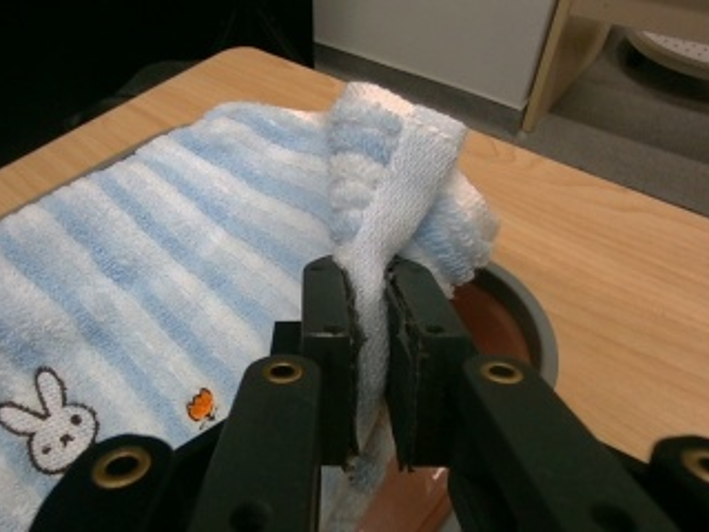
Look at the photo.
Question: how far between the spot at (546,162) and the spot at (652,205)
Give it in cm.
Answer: 7.0

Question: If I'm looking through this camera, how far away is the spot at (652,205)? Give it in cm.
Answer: 31.6

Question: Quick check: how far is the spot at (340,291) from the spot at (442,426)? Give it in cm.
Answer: 3.0

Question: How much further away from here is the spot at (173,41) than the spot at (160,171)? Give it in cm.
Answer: 93.9

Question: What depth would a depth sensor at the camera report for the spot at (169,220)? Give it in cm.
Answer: 15.8

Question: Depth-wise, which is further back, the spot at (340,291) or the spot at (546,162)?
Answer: spot at (546,162)

